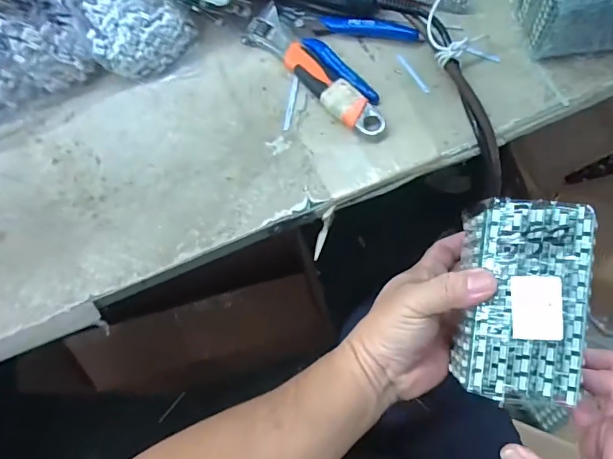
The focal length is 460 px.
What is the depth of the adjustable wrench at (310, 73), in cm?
41.1
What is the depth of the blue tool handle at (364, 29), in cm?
43.0
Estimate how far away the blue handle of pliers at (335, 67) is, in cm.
41.7
